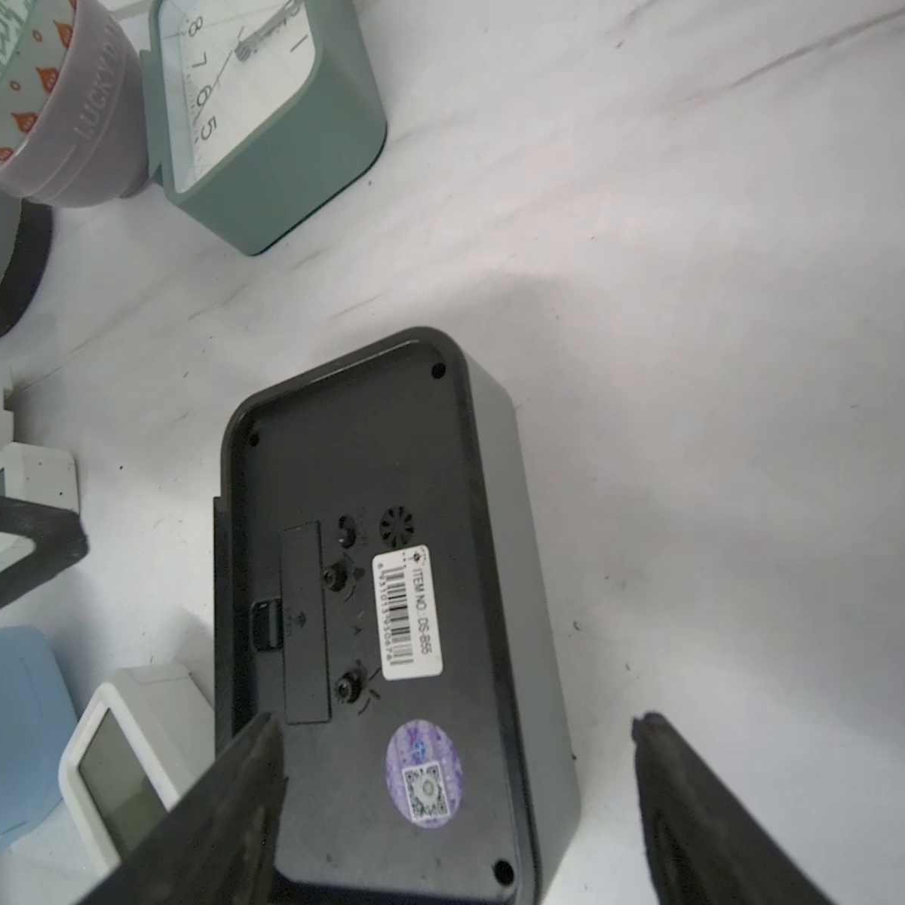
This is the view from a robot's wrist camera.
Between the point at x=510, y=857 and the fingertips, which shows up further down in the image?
The point at x=510, y=857 is further down in the image.
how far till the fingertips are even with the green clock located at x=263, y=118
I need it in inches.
7.3 inches or so.
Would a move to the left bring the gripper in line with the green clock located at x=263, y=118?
yes
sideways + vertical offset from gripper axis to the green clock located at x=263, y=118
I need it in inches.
It's 3.3 inches left and 4.3 inches up in the gripper's frame.
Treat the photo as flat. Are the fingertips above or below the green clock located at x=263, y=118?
In the photo, the fingertips are below the green clock located at x=263, y=118.
